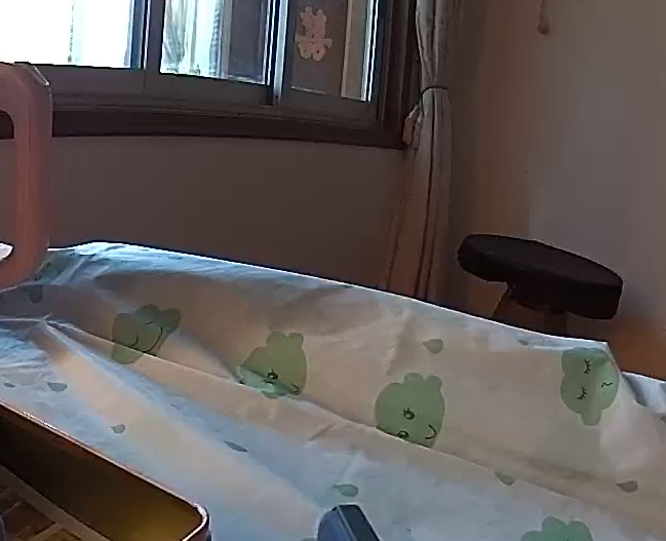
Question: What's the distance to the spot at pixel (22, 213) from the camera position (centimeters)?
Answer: Approximately 38.7cm

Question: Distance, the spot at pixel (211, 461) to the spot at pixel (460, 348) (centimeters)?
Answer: Approximately 18.4cm

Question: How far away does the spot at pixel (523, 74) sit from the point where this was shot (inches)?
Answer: Approximately 95.4in

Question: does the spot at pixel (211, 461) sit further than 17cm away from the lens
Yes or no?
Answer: Yes

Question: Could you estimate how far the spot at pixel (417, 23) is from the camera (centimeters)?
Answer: Approximately 222.8cm

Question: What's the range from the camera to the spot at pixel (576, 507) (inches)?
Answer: Approximately 13.1in

